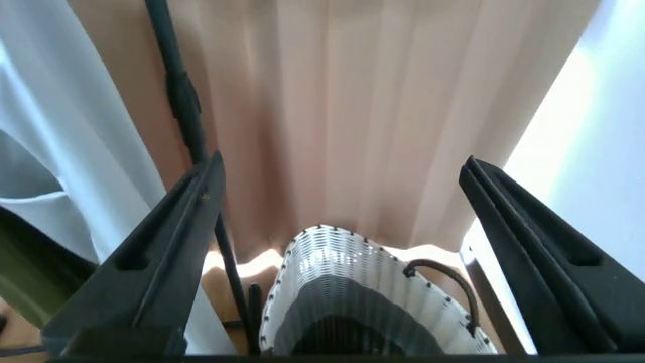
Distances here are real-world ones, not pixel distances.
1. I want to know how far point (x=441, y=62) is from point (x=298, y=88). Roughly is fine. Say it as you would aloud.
Three hundred two millimetres.
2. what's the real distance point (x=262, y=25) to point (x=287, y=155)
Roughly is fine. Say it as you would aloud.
Three hundred one millimetres.
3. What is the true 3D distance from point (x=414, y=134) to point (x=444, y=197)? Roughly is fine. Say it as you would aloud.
Three hundred fifteen millimetres.
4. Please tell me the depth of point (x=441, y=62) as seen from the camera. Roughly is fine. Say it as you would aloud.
Six hundred seventy-five millimetres.
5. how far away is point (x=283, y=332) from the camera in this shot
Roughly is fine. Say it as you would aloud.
Six hundred sixty-seven millimetres.
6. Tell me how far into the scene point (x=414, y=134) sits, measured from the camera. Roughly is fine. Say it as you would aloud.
Eight hundred twelve millimetres.
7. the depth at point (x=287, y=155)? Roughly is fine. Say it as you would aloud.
Seven hundred sixty-five millimetres.
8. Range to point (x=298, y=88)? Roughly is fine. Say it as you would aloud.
Six hundred forty millimetres.
